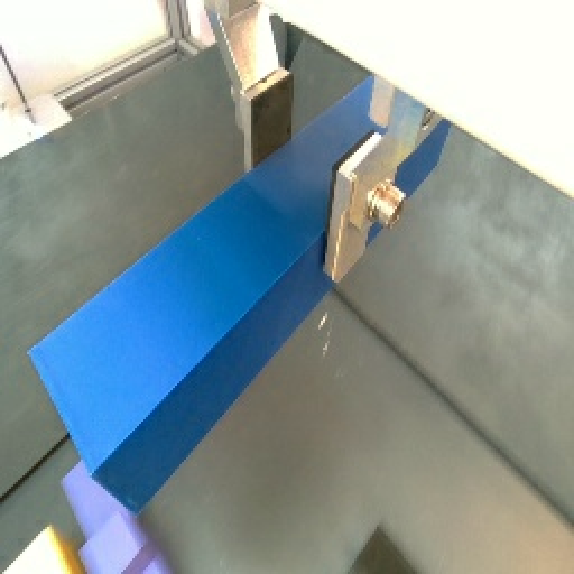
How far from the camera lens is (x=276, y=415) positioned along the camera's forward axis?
1.279ft

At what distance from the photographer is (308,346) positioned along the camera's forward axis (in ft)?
1.413

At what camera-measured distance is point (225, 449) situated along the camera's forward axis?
37.1 cm

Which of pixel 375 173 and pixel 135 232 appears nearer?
pixel 375 173

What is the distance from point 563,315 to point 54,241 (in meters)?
0.509

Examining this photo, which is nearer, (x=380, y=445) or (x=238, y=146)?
(x=380, y=445)

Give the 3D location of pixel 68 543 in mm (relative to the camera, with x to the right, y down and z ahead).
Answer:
(-182, 164, 299)

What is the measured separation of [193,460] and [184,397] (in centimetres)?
27.5

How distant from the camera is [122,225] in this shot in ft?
1.282

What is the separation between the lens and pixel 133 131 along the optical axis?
39.5cm

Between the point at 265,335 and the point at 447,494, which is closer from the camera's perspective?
the point at 265,335

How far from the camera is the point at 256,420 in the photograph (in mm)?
386

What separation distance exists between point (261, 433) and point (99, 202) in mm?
256

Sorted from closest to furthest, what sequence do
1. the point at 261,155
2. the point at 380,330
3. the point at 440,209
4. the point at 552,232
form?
the point at 261,155
the point at 552,232
the point at 440,209
the point at 380,330

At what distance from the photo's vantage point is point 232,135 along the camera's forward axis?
0.463 metres

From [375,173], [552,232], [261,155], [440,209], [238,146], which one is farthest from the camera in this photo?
[238,146]

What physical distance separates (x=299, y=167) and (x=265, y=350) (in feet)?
0.210

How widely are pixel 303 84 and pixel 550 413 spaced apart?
413 mm

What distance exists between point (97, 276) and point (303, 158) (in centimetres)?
30.3

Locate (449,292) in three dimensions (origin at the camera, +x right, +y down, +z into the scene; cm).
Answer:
(19.0, 0.3, 39.3)

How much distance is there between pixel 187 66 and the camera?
0.428 meters

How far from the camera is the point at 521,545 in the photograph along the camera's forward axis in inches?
13.13

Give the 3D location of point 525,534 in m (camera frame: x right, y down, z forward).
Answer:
(0.238, 0.179, 0.338)
